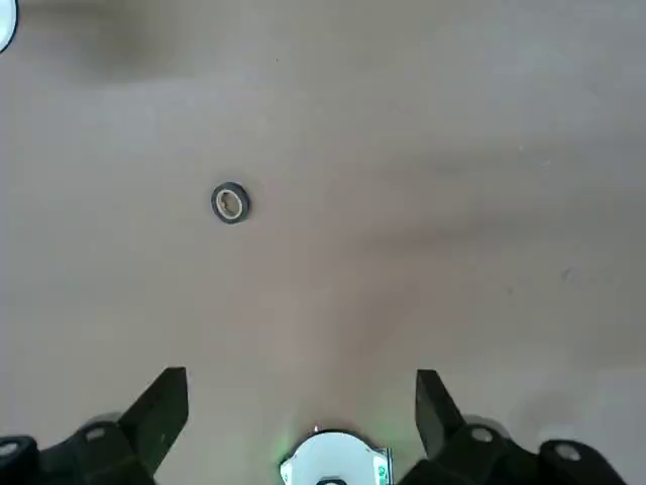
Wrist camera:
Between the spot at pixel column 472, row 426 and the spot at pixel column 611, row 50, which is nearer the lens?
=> spot at pixel column 472, row 426
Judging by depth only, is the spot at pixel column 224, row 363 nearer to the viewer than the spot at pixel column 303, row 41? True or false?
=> False.
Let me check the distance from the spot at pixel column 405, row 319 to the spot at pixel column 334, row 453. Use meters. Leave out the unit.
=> 0.255
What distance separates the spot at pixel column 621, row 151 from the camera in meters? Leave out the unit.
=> 0.527
